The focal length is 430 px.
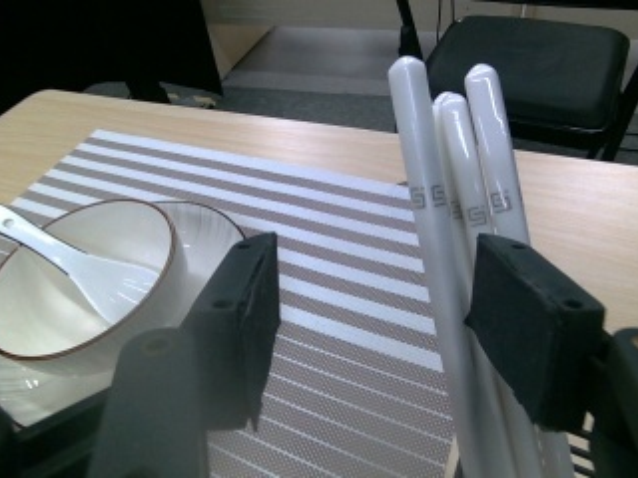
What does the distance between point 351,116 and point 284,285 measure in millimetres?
1343

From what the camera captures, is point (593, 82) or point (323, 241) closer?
point (323, 241)

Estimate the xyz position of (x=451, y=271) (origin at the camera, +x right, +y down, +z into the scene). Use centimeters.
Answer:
(2.7, 0.7, 8.8)

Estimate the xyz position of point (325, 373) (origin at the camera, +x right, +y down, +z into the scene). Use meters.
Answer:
(0.005, 0.085, 0.272)

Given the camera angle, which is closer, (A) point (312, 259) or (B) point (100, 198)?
(A) point (312, 259)

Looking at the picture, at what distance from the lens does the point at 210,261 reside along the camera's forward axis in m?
0.34

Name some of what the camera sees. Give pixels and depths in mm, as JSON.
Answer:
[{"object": "white spoon", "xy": [66, 253], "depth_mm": 288}]

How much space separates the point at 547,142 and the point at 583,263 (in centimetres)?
58.5

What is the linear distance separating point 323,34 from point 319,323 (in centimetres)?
202.2

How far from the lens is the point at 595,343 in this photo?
0.07 meters

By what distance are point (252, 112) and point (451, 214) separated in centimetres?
168.6

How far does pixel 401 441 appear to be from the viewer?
0.24 m

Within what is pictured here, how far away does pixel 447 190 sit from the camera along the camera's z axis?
0.11 m

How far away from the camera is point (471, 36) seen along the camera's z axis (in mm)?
960

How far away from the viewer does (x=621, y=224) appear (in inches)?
12.08

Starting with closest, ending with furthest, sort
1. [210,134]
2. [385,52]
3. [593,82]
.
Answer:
[210,134], [593,82], [385,52]

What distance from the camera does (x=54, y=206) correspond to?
1.408 ft

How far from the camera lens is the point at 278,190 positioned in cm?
39.2
